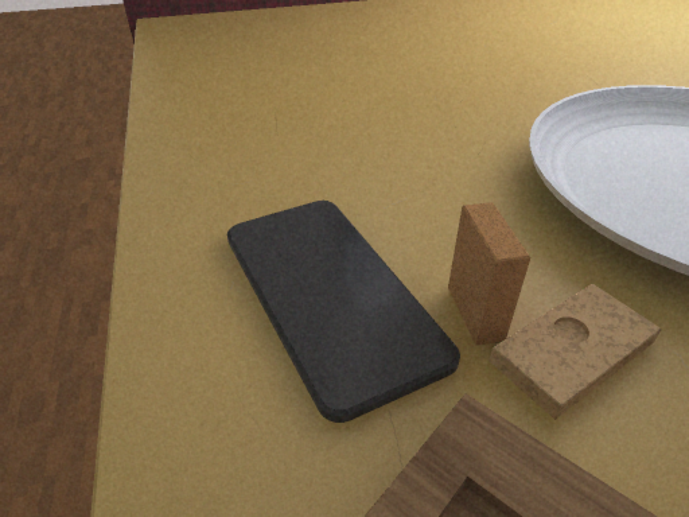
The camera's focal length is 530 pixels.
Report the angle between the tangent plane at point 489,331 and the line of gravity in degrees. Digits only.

0

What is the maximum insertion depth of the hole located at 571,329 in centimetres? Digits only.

0.3

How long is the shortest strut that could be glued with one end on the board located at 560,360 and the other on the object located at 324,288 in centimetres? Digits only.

1.5

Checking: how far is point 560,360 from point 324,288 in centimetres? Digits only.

12.1

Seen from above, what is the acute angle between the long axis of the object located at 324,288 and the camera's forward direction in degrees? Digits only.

27

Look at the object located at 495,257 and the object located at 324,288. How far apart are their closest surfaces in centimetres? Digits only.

1.2

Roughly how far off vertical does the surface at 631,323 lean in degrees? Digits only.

90

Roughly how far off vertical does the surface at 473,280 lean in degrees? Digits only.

0

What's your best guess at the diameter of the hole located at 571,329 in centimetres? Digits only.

1.7

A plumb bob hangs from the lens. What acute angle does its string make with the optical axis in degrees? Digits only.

49

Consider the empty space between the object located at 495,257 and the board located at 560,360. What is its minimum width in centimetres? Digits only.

0.3

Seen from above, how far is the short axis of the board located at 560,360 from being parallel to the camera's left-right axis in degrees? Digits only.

55

